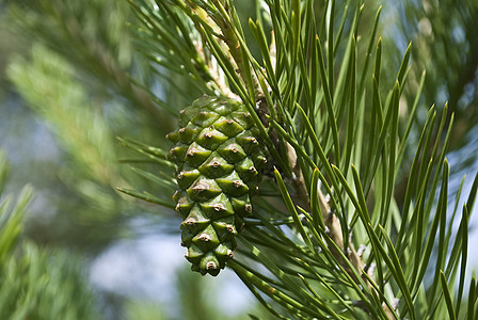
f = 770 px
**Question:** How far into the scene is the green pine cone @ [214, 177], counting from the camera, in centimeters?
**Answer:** 20.9

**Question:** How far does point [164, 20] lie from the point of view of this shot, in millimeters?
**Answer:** 260

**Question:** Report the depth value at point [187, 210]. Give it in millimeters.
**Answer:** 212

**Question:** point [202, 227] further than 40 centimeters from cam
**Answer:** No.

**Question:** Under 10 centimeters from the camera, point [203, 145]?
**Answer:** No.

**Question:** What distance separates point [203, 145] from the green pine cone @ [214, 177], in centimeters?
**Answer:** 1.0

